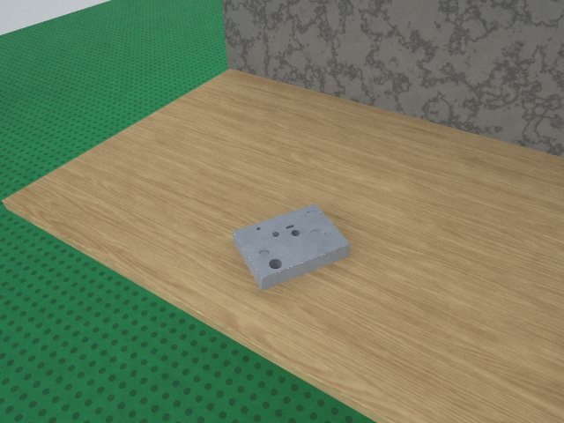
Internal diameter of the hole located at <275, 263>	2.7 centimetres
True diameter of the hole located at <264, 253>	2.2 centimetres
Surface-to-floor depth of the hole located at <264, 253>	0.6 centimetres
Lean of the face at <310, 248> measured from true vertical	90°
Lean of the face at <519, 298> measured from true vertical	90°
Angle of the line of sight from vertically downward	49°
